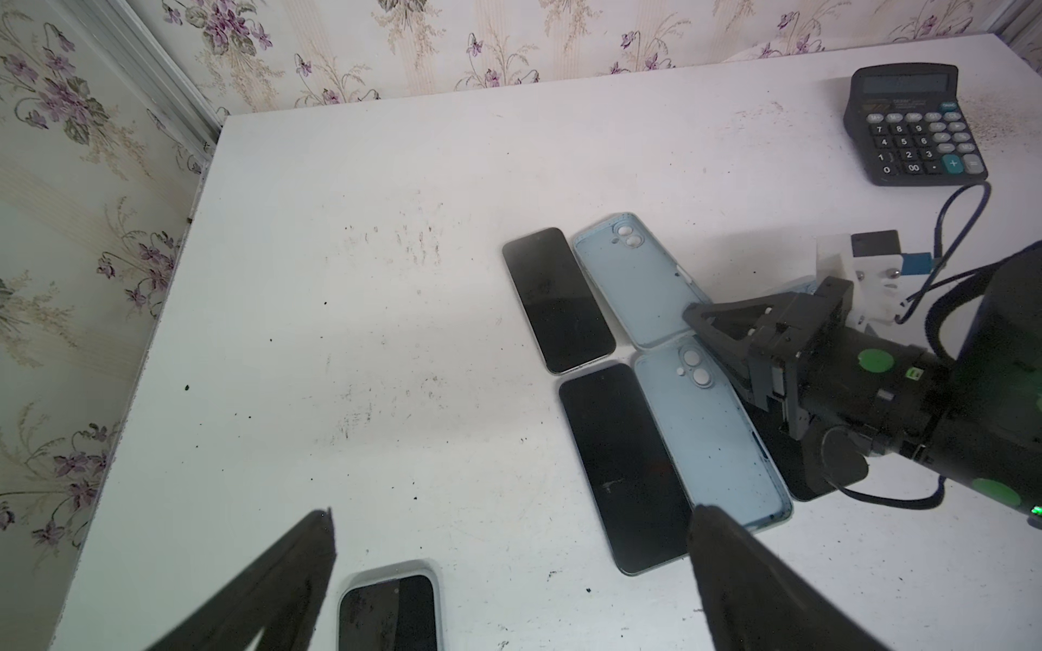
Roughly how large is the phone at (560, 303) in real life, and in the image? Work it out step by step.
Actual span ≈ 14.4 cm
Edges: (533, 233), (584, 363)
Span in pixels = √((584 - 533)² + (363 - 233)²) = 140 px
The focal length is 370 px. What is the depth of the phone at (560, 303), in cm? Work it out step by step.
Depth = focal length · actual span / span in pixels = 370 · 14.4 / 140 = 38.1 cm
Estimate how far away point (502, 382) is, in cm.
34.5
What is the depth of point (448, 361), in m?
0.36
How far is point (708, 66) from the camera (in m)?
0.52
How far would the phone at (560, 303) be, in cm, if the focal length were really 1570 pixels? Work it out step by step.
Depth = focal length · actual span / span in pixels = 1570 · 14.4 / 140 = 161.5 cm
